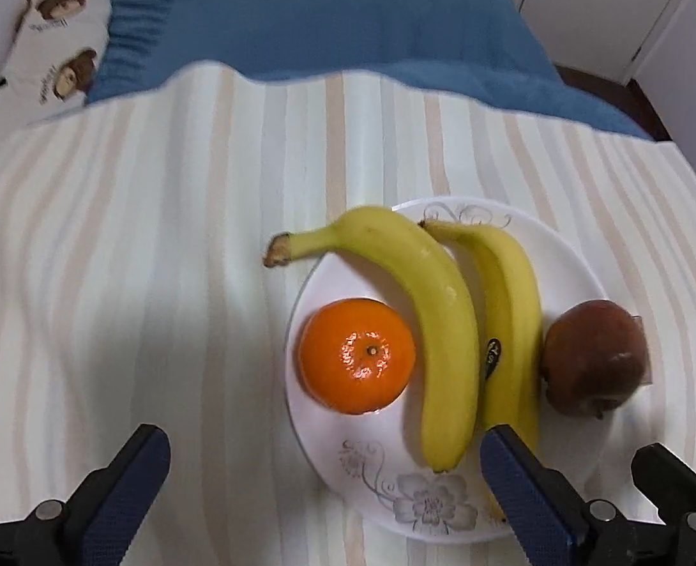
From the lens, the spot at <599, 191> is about 272mm away.
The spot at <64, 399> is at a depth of 173mm.
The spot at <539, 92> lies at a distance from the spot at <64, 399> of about 440mm.
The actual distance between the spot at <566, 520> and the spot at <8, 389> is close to 279mm.
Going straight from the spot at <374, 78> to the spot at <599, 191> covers 201mm.
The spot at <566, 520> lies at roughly 60mm from the camera.
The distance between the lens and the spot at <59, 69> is 662mm.
